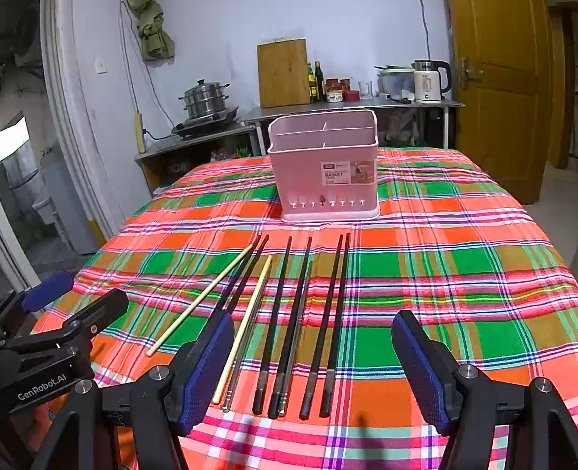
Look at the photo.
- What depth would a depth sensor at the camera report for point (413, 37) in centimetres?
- approx. 137.1 cm
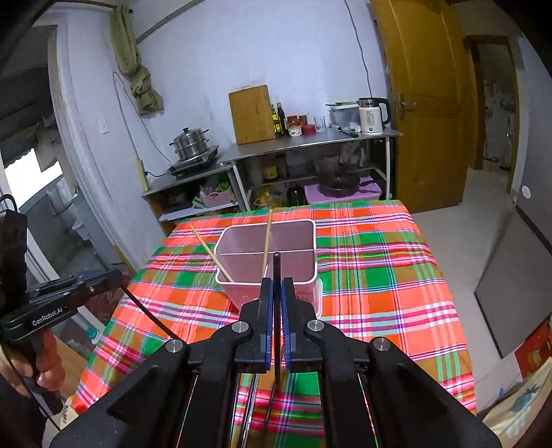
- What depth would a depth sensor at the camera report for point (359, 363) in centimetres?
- approx. 6.0 cm
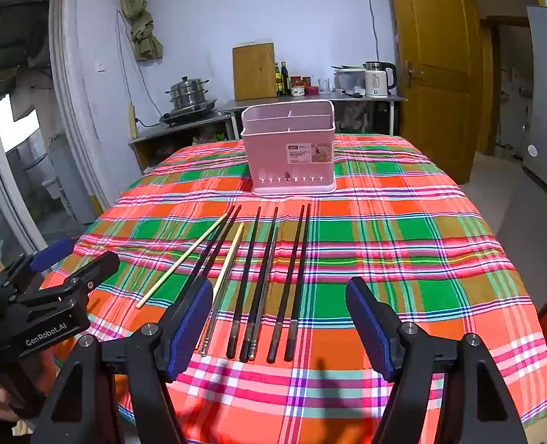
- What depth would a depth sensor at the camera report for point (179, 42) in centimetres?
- approx. 135.4 cm
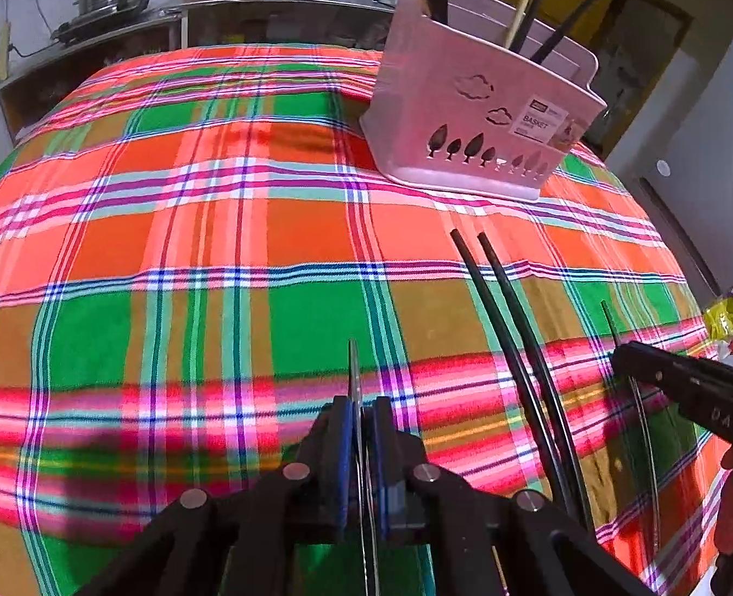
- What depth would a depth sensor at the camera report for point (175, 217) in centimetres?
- approx. 15.1 cm
